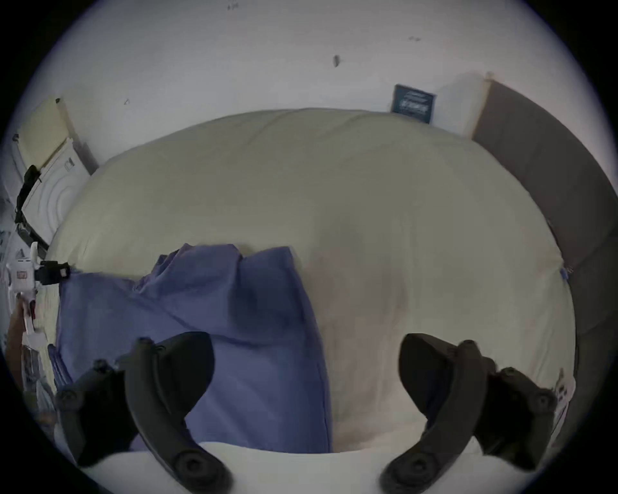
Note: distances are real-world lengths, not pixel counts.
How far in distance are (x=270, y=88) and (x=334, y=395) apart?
31.57 inches

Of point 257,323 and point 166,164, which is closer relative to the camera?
point 257,323

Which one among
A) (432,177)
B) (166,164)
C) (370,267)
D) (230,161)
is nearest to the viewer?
(370,267)

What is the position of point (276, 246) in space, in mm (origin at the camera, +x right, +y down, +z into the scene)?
(-34, -1, 193)

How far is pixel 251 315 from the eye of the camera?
18.5 centimetres

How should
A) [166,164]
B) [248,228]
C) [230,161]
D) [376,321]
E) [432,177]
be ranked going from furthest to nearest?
1. [166,164]
2. [230,161]
3. [432,177]
4. [248,228]
5. [376,321]

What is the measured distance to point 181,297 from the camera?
192 mm

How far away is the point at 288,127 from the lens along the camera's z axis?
36.0 cm

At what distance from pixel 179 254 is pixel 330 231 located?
0.186 meters

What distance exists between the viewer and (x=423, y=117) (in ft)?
1.691

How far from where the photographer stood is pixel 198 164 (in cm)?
29.9

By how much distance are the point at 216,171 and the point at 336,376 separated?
0.337 meters

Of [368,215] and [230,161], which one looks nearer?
[368,215]

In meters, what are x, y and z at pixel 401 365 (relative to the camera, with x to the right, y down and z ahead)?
(0.057, 0.072, 0.087)

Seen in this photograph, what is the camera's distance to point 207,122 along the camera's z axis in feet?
1.542

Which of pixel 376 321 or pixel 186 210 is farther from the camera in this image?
pixel 186 210

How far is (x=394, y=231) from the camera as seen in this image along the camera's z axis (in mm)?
197

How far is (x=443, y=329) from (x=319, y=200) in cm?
20.4

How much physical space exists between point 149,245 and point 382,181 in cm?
35.5

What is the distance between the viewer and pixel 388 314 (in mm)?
152

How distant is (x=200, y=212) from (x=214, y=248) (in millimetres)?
73

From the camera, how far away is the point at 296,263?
0.181 metres

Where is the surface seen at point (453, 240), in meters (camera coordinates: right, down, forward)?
(0.185, -0.009, 0.187)
